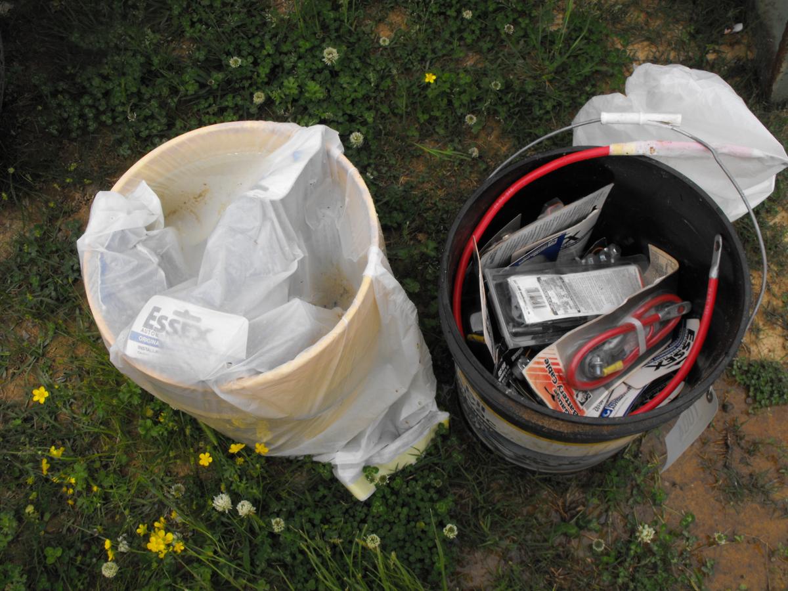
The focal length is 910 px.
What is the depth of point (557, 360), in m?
0.895
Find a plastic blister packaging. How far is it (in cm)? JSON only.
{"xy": [559, 297], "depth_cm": 92.9}
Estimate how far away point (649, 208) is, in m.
0.971
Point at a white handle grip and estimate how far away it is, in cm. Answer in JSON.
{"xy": [641, 118], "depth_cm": 90.4}
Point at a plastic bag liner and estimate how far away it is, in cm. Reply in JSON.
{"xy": [263, 299], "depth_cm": 88.9}
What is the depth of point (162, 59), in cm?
123.1
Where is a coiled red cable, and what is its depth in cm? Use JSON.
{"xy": [497, 209], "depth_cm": 92.2}
